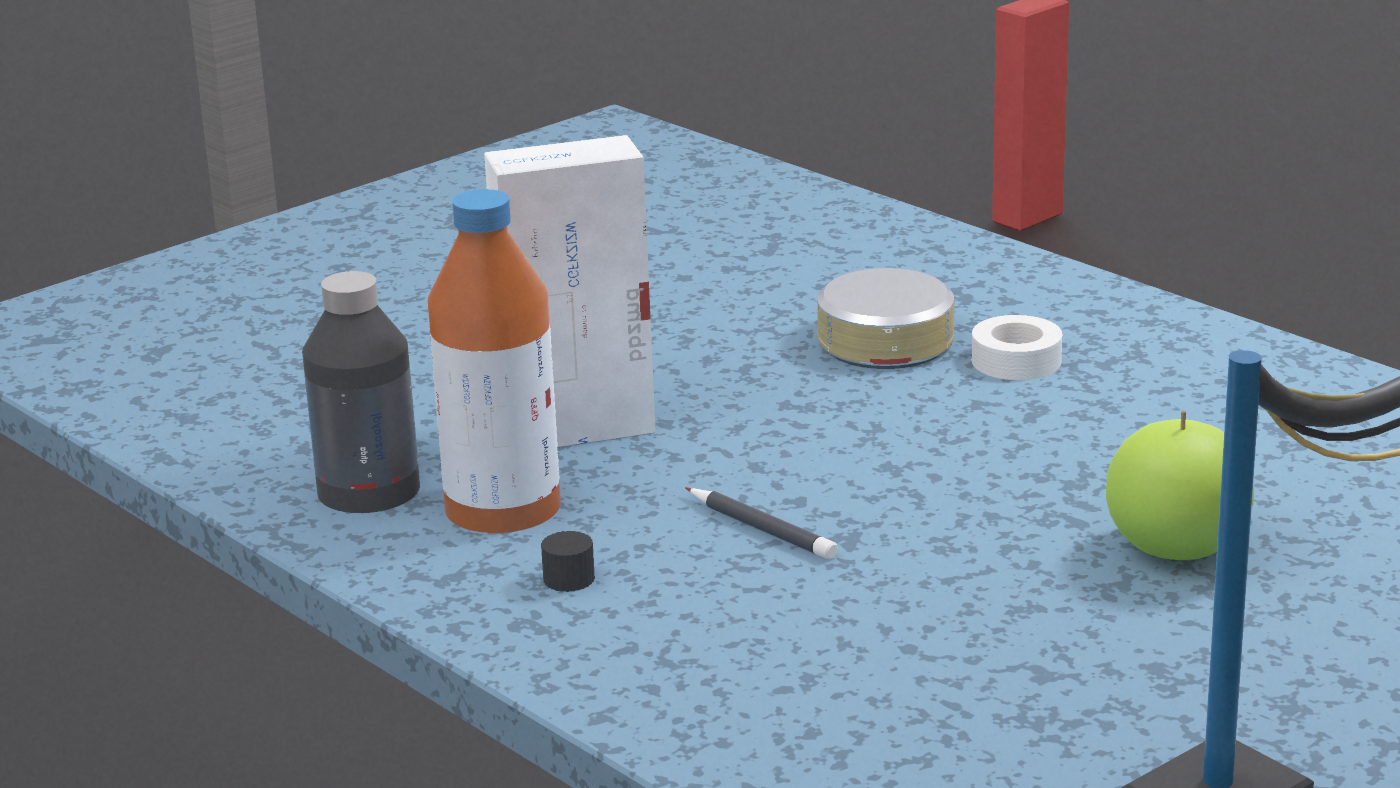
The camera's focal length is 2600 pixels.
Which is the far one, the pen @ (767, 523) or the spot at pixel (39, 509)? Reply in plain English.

The spot at pixel (39, 509), by depth.

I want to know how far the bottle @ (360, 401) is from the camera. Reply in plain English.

That's 4.7ft.

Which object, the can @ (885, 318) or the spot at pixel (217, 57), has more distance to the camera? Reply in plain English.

I'd go with the spot at pixel (217, 57).

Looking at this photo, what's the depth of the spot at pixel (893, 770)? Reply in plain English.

The spot at pixel (893, 770) sits about 3.9ft away.

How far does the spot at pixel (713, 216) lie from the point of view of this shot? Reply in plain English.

Close to 6.0ft.

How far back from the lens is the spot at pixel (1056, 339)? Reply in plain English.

Maybe 5.2ft.

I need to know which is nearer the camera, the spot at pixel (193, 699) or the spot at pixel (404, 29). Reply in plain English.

The spot at pixel (193, 699) sits closer.

